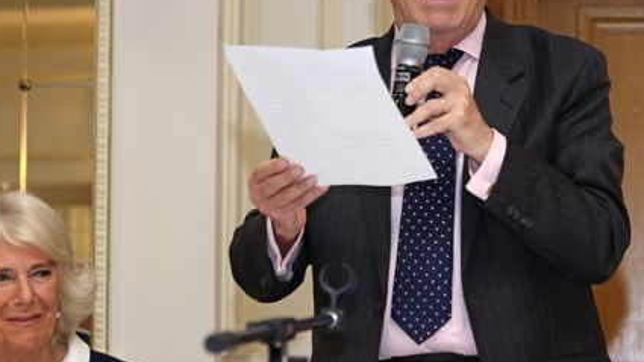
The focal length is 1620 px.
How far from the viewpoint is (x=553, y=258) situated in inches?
91.6

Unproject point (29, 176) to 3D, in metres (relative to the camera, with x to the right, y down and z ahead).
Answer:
(-0.84, -0.01, 4.76)

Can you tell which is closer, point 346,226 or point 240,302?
point 346,226

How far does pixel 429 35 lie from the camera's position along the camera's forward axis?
2.45 m

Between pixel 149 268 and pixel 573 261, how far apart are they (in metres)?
2.43

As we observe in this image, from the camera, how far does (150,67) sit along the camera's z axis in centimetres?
464

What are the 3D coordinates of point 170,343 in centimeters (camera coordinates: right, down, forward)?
(-42, 45, 459)

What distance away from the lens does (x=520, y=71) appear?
2.52 m

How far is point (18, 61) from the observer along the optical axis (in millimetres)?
4783

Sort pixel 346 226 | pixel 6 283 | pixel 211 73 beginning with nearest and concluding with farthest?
pixel 346 226, pixel 6 283, pixel 211 73

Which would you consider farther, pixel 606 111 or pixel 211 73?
pixel 211 73

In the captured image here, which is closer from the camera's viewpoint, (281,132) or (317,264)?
(281,132)

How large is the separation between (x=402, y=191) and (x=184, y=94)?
7.24ft

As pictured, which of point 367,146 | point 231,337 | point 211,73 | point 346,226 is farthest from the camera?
point 211,73

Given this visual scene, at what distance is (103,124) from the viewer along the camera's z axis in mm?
4663

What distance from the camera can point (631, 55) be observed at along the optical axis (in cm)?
580

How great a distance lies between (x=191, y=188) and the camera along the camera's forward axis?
460cm

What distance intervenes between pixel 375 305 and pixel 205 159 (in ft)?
7.29

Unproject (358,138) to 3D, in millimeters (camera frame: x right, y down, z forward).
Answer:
(47, -55, 2110)

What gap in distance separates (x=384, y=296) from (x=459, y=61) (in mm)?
415

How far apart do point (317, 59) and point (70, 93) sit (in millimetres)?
2780

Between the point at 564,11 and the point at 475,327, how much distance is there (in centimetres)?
365

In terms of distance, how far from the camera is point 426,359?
241 cm
